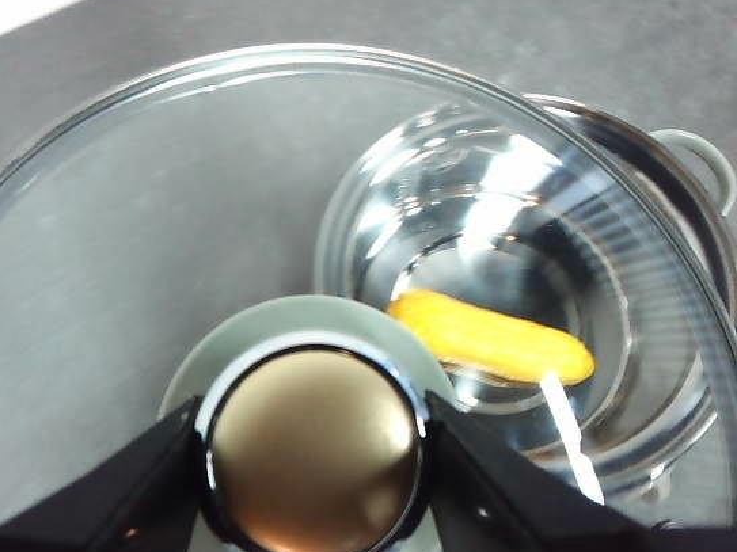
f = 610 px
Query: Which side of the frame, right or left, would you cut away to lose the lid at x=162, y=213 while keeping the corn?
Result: left
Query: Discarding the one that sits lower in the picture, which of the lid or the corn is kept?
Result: the lid
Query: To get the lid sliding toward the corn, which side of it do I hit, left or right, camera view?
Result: left
